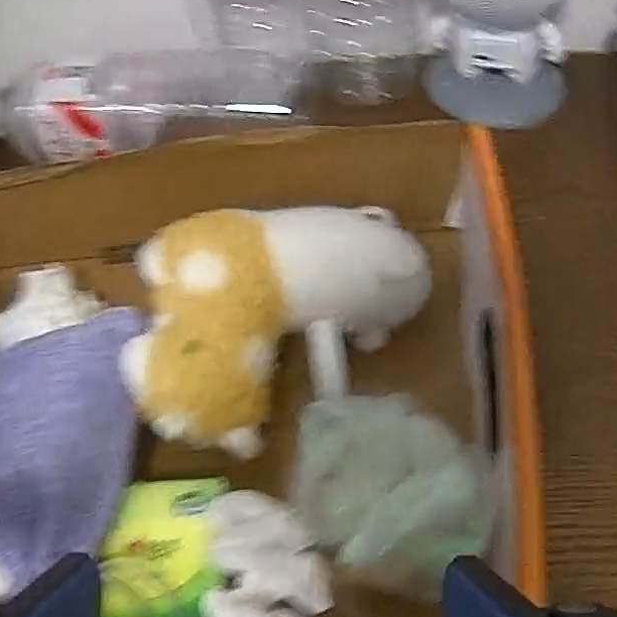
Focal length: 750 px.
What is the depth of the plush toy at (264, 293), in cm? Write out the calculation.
Physical span: about 12.4 cm
Edges: (137, 405), (361, 209)
Span in pixels = sqrt((361 - 137)^2 + (405 - 209)^2) = 298 px
Depth = focal length * physical span / span in pixels = 750 * 12.4 / 298 = 31.2 cm
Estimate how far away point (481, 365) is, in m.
0.288
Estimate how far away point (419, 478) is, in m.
0.240
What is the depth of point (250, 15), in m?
0.376
